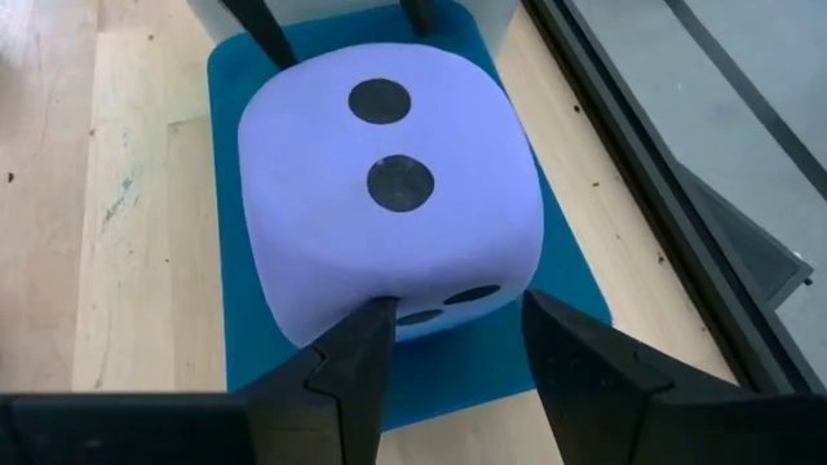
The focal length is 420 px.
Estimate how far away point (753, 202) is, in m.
1.187
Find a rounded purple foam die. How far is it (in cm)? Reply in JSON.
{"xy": [392, 182], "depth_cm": 10.1}
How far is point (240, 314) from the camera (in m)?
0.150
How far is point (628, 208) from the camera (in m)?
0.231
